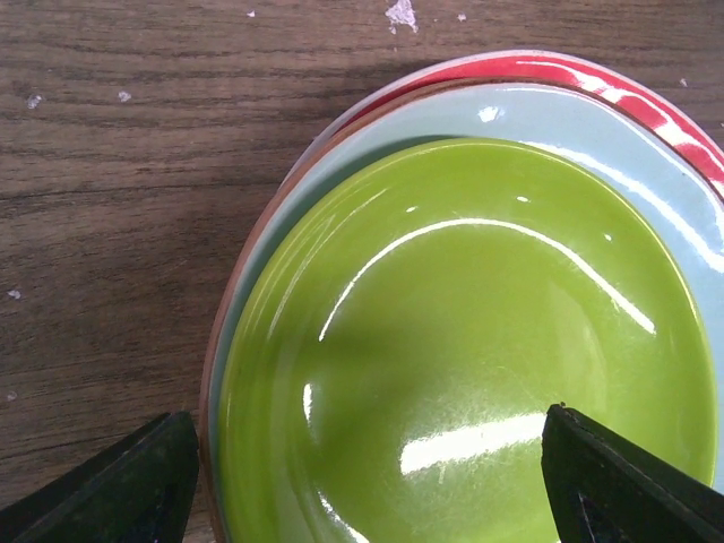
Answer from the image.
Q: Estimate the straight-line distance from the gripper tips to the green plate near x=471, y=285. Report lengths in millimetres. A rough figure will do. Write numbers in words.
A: sixty-two millimetres
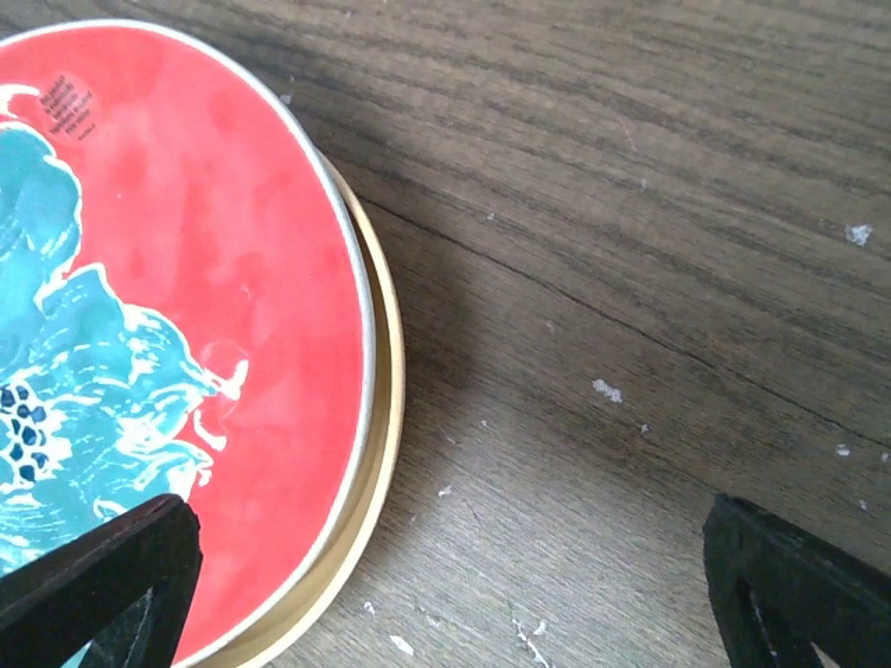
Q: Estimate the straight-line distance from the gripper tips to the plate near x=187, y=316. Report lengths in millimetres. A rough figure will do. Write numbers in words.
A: one hundred thirty-three millimetres
